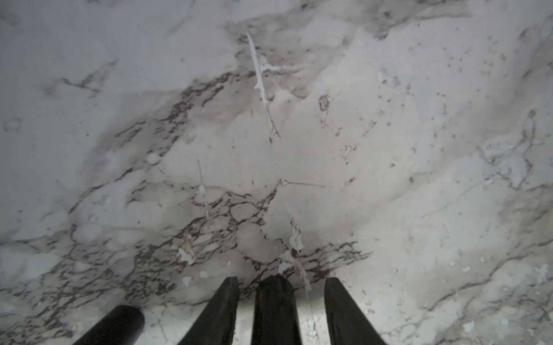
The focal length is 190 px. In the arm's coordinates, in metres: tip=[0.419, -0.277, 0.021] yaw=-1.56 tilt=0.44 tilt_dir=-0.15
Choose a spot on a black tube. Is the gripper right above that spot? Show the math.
Black tube: at (118, 329)
Where the gripper would land: (279, 285)
Gap right in the image: about -0.072 m
Gap up in the image: about -0.012 m
Image right, in the arm's axes = (cos(yaw), sin(yaw)) = (cos(-1.56), sin(-1.56)) = (0.011, -1.000)
Image up, in the arm's axes = (-sin(yaw), cos(yaw)) = (1.000, 0.011)
Move = gap right * image right + gap up * image up = -0.072 * (0.011, -1.000) + (-0.012) * (1.000, 0.011) = (-0.013, 0.072) m
Target = tip + move = (0.419, -0.277) + (-0.013, 0.072) = (0.406, -0.205) m
Length of the move = sqrt((-0.013)^2 + 0.072^2) = 0.073 m
Lined up (within 0.02 m)? 0.073 >= 0.02, so no
